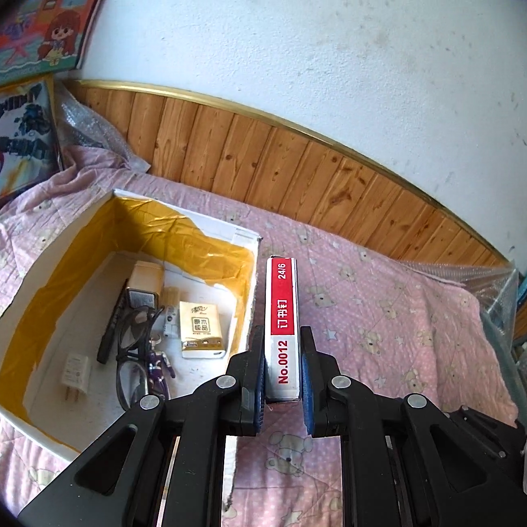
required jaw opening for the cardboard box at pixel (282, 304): 1.4 cm
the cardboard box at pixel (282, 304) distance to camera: 11.0 cm
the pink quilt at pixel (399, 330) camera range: 48.7 cm
